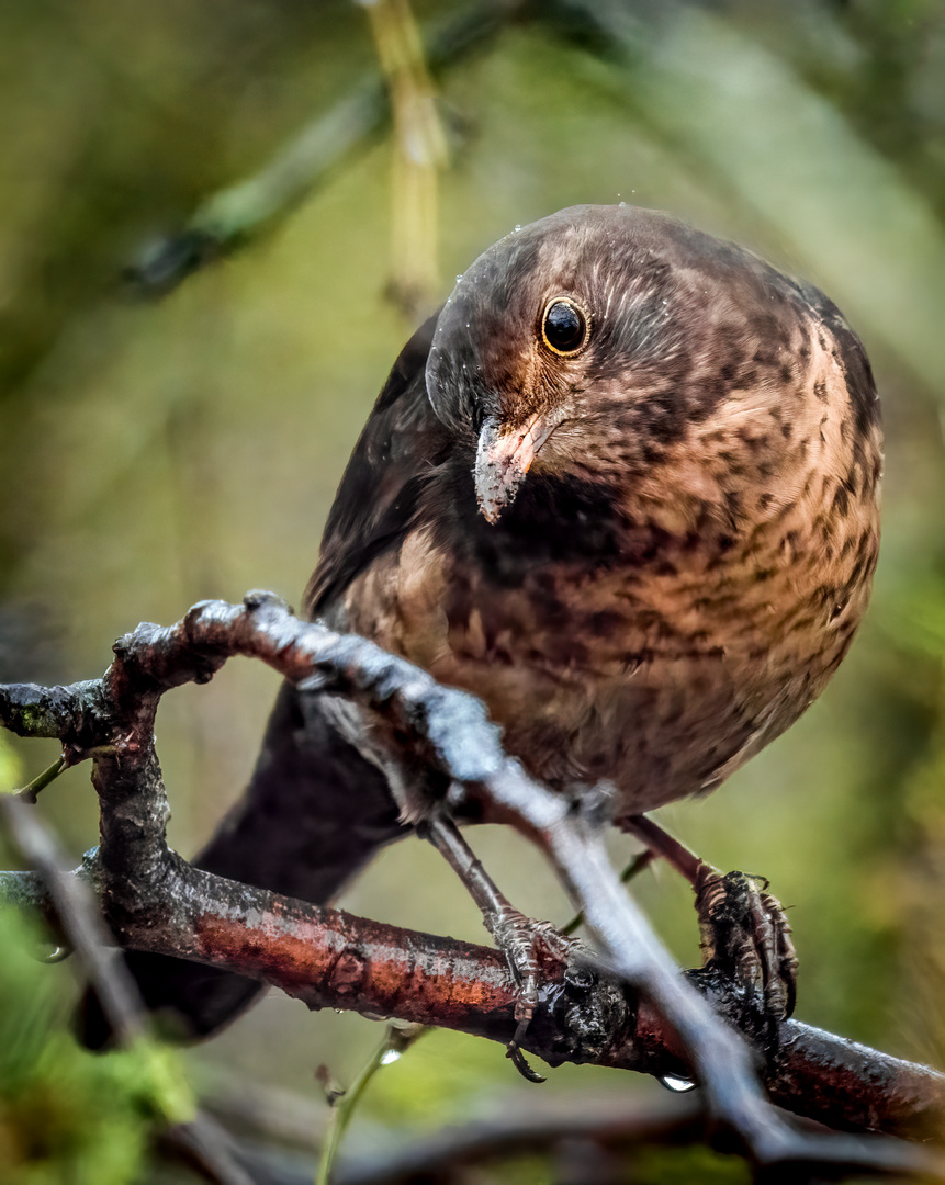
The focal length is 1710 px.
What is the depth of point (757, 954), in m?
0.304
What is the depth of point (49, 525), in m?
0.319
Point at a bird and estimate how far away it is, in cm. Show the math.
Position in the image: (576, 546)
Edge pixels: (97, 1045), (808, 285)
Size in the image = √((808 - 97)² + (1045 - 285)²) = 1041 px
Actual size ≈ 19.0 cm
Depth = focal length × actual size / size in the image = 1710 × 19.0 / 1041 = 31.2 cm
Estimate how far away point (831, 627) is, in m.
0.321
